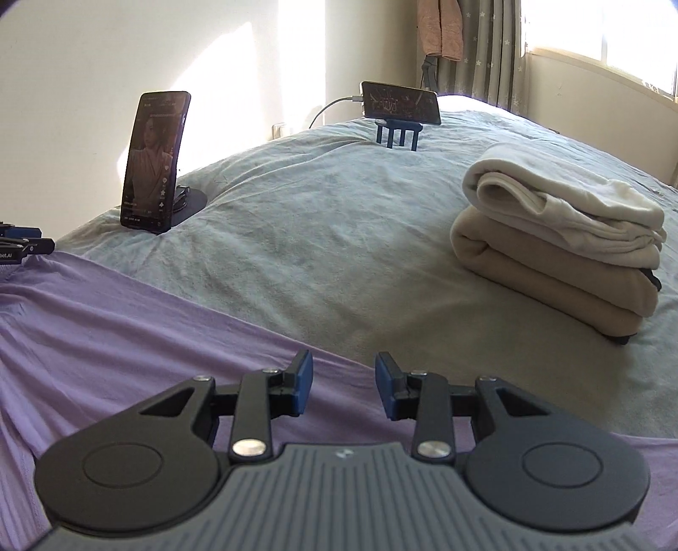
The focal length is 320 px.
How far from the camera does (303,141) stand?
0.525m

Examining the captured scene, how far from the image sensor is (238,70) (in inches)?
38.71

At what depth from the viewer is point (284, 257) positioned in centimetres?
26.6

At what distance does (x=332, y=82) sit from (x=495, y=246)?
5.194ft

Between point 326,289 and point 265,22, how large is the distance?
4.335 ft

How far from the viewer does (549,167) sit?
0.741ft

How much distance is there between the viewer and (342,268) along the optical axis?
254mm

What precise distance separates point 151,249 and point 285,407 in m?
0.259

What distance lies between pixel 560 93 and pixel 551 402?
90.99 inches

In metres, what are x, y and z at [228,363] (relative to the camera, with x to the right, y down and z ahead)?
(-0.070, 0.051, 0.182)

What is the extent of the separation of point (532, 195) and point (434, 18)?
2077 mm

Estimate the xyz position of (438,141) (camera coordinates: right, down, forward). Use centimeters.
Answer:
(19.9, -28.7, 58.3)

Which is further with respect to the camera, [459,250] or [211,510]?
[459,250]

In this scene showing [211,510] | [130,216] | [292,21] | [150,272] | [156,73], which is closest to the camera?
[211,510]

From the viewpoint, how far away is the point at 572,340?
0.188 m

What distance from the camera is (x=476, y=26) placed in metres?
1.440

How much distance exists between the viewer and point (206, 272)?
24.8 centimetres

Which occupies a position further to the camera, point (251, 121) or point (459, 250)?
point (251, 121)

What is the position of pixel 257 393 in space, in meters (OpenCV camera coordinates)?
(-0.023, 0.031, 0.082)

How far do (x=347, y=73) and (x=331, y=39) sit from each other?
243mm

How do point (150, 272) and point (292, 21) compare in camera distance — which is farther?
point (292, 21)

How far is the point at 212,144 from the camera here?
3.470ft

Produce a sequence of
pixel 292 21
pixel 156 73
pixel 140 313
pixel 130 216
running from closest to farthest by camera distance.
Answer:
pixel 140 313 → pixel 130 216 → pixel 156 73 → pixel 292 21
